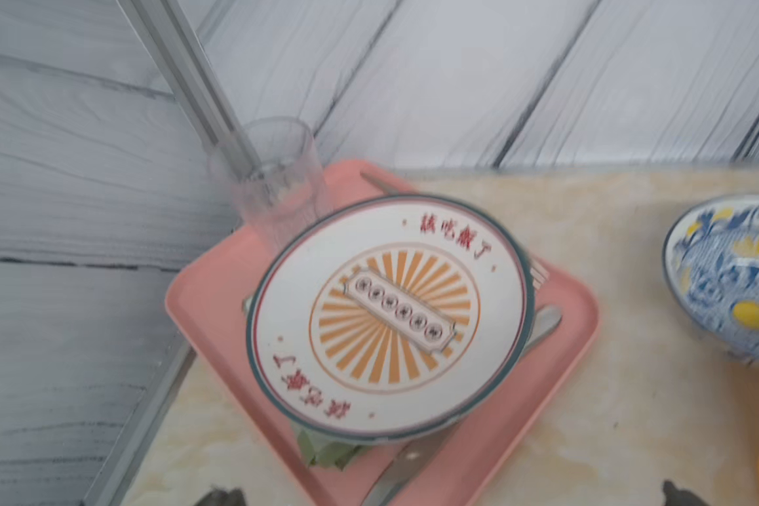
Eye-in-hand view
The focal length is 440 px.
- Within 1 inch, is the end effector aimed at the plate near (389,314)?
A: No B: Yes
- A
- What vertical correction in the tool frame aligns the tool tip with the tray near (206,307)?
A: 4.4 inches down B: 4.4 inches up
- A
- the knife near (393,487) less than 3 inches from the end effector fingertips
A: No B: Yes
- A
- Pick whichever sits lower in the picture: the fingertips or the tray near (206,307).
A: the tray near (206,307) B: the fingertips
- B
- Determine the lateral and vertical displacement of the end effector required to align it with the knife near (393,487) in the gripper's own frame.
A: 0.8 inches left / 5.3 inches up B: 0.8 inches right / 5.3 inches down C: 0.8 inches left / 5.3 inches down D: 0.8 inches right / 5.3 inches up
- C
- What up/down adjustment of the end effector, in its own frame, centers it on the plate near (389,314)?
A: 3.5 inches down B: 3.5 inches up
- A
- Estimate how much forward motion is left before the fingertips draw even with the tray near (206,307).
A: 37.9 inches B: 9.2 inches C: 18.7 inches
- B
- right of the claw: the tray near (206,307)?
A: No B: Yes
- A
